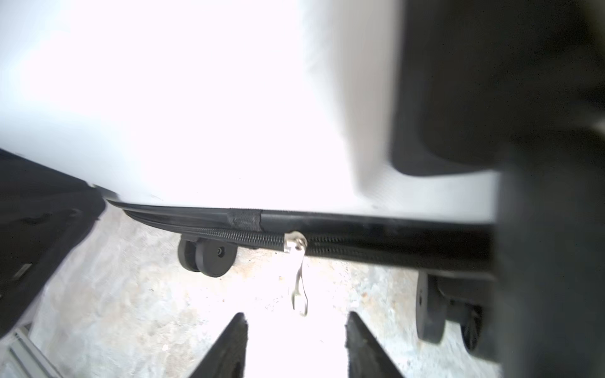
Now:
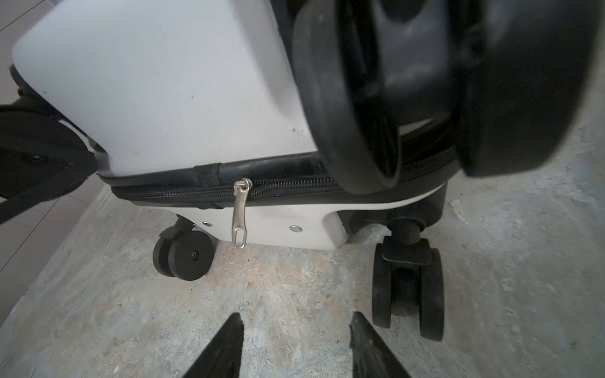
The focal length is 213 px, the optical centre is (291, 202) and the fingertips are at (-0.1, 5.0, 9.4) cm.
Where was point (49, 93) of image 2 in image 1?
[31, 155]
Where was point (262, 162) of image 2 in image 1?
[319, 217]
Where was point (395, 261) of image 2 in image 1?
[453, 296]
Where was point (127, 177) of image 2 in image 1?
[142, 206]
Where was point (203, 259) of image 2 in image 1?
[228, 253]
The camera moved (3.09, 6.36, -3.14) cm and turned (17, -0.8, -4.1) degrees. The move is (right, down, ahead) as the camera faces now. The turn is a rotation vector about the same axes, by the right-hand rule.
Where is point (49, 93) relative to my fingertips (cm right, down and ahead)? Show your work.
Same point in image 1: (31, 155)
Lens distortion: small
Without the rotation = (31, 155) rotated by (-17, 0.8, 4.1) degrees = (48, 202)
Parallax in y = 202 - 93 = 109 px
Pixels from centre = 202 - 202 = 0 px
Depth = (focal length * move down - pixels from centre * move ahead) / parallax = (213 * 6.36 - 0 * (-3.14)) / 109 = (1354.68 - 0) / 109 = 1354.68 / 109 = 12.4 cm
Right of the camera ≈ -14.0 cm
Down from the camera ≈ -6.1 cm
Offset = (right, down, depth) - fingertips = (-14.0, -6.1, 12.4) - (-0.1, 5.0, 9.4) = (-13.9, -11.1, 3.0) cm
Is that point where the fingertips would close? no
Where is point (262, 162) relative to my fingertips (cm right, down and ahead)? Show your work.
Same point in image 1: (319, 217)
Lens distortion: small
Without the rotation = (319, 217) rotated by (-17, 0.8, 4.1) degrees = (321, 286)
Parallax in y = 286 - 162 = 124 px
Pixels from centre = 286 - 202 = 84 px
Depth = (focal length * move down - pixels from centre * move ahead) / parallax = (213 * 6.36 - 84 * (-3.14)) / 124 = (1354.68 - (-263.76)) / 124 = 1618.44 / 124 = 13.1 cm
Right of the camera = (x - centre x) * depth / focal length = (262 - 291) * 13.1 / 213 = -1.8 cm
Down from the camera = (y - centre y) * depth / focal length = (162 - 202) * 13.1 / 213 = -2.5 cm
Offset = (right, down, depth) - fingertips = (-1.8, -2.5, 13.1) - (-0.1, 5.0, 9.4) = (-1.7, -7.5, 3.7) cm
Is that point where the fingertips would close? no
